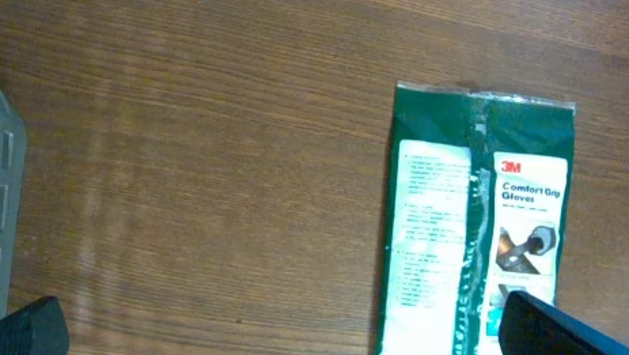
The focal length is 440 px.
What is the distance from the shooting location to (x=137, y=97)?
306 mm

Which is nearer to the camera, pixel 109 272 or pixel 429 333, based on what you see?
pixel 109 272

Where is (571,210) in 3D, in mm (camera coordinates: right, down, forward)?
(199, 25, 356)

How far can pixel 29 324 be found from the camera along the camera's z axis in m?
0.079

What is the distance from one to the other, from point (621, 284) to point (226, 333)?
0.308 metres

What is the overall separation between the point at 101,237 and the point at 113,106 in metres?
0.092

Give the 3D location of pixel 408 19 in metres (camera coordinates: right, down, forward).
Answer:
(0.071, -0.120, 0.337)

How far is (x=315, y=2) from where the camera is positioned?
326 millimetres

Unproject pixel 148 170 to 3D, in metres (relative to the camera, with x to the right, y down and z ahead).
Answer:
(-0.118, -0.005, 0.307)

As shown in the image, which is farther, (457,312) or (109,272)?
(457,312)

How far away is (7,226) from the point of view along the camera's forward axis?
0.278 meters

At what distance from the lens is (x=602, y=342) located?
0.253 feet

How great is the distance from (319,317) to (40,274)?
199 mm

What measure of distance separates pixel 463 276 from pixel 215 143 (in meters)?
0.203

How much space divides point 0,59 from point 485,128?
0.355 m

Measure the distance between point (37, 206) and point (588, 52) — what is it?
433mm

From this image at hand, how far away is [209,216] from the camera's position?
313 mm

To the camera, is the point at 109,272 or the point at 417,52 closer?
the point at 109,272

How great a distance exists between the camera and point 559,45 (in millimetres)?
356

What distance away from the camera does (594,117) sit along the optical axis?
35.9 cm

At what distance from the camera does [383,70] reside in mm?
334
